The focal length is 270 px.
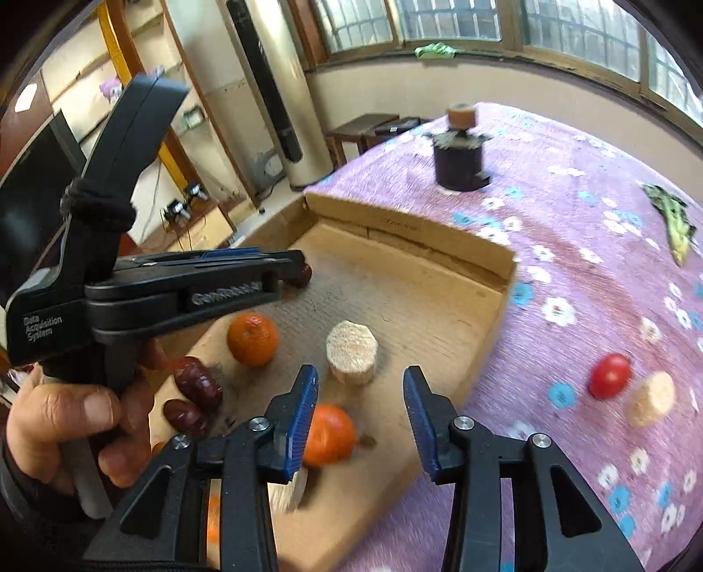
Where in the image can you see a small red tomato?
(609, 375)

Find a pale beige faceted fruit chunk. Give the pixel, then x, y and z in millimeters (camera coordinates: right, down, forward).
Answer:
(351, 352), at (-4, 28, 151)

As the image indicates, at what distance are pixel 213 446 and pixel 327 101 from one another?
2.084 m

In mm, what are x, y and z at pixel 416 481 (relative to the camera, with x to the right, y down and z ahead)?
(32, 97, 123)

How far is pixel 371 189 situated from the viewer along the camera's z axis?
0.287 meters

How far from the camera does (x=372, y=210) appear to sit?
0.209 meters

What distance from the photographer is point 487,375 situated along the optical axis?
14.9cm

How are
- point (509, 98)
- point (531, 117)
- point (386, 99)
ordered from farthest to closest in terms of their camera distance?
point (386, 99)
point (509, 98)
point (531, 117)

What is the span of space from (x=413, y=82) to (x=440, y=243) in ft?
4.660

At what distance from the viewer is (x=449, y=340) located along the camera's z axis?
0.167m

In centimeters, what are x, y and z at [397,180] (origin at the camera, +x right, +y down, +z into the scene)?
(4.6, -14.3, 29.1)

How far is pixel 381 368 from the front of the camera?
6.53 inches

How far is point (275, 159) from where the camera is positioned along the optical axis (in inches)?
73.99

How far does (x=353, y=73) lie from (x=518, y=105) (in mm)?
1008

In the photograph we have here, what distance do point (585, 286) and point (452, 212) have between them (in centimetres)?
14.0

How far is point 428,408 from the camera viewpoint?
0.084 metres

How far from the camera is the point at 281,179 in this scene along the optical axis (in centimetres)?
205.3

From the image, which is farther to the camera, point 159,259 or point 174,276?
point 159,259

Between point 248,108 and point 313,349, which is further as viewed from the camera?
point 248,108
